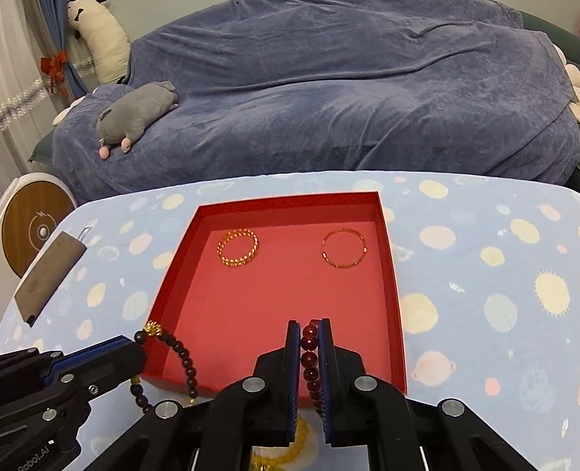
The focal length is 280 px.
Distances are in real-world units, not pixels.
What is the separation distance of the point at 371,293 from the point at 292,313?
8.6 centimetres

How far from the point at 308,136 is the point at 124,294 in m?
0.67

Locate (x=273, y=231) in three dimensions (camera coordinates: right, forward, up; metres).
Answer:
(-0.022, 0.379, 0.006)

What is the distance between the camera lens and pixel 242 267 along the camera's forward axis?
1.128 feet

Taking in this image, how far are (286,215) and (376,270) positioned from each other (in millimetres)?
138

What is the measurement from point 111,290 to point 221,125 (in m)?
0.70

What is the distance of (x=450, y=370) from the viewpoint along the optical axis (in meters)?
0.21

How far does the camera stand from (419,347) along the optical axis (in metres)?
0.23

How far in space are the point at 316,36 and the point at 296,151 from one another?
0.61 meters

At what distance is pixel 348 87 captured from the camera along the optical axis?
2.997 feet

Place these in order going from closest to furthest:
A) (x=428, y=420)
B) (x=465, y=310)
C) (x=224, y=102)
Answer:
1. (x=428, y=420)
2. (x=465, y=310)
3. (x=224, y=102)

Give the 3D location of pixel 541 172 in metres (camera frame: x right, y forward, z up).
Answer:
(0.883, 0.686, 0.255)

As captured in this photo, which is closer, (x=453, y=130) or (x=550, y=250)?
(x=550, y=250)

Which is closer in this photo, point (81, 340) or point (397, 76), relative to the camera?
point (81, 340)

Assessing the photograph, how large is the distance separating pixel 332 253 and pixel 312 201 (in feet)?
0.23

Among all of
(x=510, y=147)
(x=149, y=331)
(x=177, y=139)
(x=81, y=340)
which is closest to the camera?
(x=149, y=331)

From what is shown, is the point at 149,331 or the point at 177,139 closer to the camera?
the point at 149,331

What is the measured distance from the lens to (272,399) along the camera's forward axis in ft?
0.24

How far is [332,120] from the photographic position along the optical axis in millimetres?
799

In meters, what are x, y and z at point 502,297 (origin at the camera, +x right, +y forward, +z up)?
(0.238, 0.244, -0.064)

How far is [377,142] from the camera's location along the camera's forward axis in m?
0.79

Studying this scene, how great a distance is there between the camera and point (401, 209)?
369mm

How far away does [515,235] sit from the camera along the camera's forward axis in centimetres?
29.8
